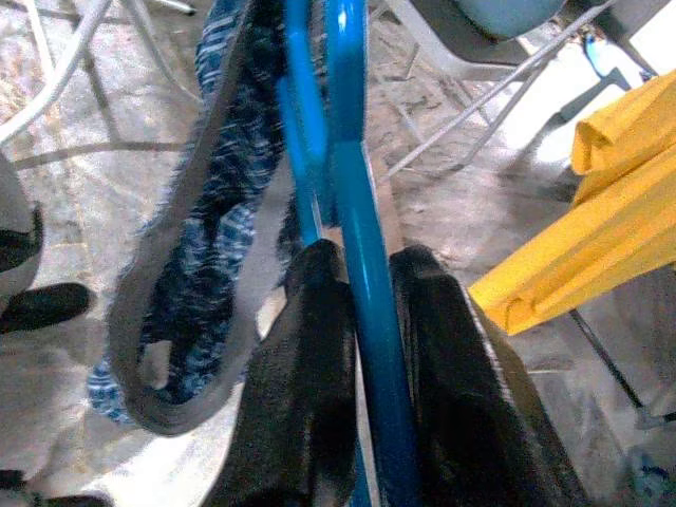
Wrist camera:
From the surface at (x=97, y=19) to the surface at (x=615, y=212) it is 872 mm.
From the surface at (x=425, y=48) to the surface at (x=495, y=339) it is 922 mm.
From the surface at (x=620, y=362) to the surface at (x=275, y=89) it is 1234 mm.
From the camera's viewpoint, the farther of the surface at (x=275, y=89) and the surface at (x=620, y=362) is the surface at (x=620, y=362).
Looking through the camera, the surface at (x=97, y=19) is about 691 mm away.
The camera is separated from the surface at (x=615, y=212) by 635 mm.
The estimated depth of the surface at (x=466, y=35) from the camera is 897 mm.
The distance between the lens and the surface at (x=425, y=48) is 871 mm.
